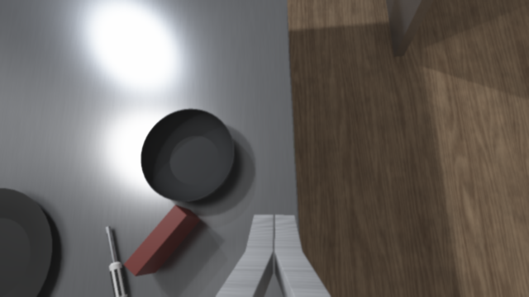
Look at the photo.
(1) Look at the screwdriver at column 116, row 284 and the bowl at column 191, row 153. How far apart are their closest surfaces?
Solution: about 9.5 cm
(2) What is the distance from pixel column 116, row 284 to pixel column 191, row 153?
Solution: about 22.2 cm
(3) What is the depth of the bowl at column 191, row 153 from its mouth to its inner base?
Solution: about 4.0 cm
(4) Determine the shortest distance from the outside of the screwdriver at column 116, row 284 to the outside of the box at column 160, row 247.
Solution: about 3.2 cm
